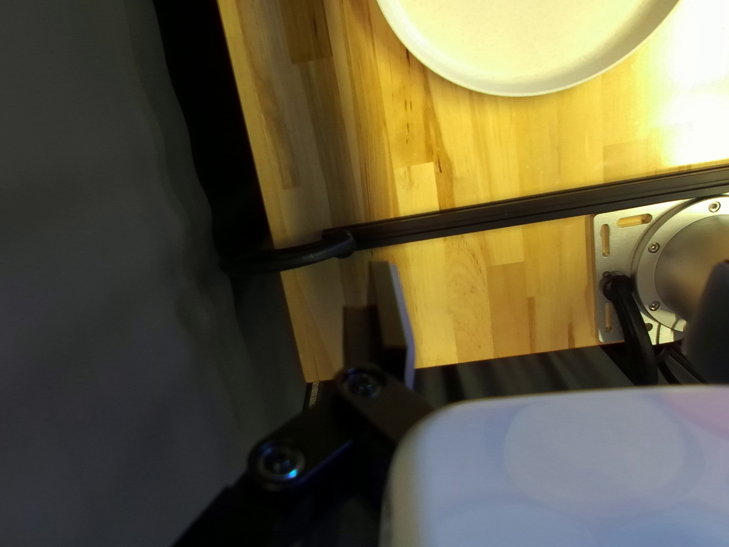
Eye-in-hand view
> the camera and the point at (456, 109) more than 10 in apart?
Yes
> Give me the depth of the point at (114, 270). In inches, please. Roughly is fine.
16 in
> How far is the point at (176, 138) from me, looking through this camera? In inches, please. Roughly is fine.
22 in
